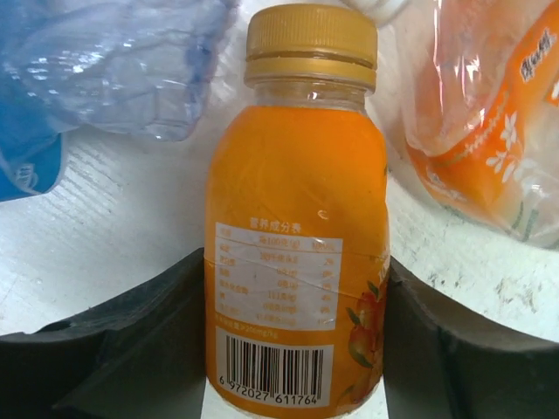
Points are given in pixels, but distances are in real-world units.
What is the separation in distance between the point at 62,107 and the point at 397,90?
0.119 metres

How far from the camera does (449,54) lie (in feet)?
0.361

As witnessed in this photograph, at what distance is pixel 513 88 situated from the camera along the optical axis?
112 mm

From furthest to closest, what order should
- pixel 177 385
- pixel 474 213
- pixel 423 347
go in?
pixel 474 213, pixel 177 385, pixel 423 347

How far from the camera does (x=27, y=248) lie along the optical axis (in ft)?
0.447

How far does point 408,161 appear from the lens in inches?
6.42

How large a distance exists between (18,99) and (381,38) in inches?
4.68

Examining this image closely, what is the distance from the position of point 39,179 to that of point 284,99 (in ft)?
0.202

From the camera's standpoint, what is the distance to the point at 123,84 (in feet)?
0.298

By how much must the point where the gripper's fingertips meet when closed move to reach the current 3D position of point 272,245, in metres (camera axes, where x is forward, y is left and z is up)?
(-0.053, 0.008, 0.010)

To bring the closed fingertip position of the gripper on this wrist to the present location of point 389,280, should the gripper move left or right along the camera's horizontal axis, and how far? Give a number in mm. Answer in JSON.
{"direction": "right", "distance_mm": 27}

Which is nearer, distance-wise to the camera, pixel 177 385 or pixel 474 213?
pixel 177 385

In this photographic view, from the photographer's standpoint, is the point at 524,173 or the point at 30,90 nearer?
the point at 30,90

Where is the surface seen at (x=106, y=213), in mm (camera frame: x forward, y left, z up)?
(139, 61, -1)

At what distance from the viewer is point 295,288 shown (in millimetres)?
96

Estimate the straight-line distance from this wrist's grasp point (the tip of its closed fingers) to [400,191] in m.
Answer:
0.059

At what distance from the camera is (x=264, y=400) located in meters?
0.102

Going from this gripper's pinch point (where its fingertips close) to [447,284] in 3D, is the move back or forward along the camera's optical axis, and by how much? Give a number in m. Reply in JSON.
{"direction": "forward", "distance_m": 0.042}

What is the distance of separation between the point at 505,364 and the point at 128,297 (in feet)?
0.276

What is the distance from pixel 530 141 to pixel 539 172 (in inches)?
0.44

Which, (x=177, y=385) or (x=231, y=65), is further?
(x=231, y=65)

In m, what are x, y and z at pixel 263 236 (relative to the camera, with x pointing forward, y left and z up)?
(0.097, 0.004, -0.007)

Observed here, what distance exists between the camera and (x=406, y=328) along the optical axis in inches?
3.61

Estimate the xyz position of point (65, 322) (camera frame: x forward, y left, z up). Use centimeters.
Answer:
(8.2, 4.5, -2.4)

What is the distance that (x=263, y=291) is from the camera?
0.098m

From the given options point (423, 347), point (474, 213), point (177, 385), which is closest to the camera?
point (423, 347)

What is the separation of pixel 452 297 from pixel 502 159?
0.336 ft
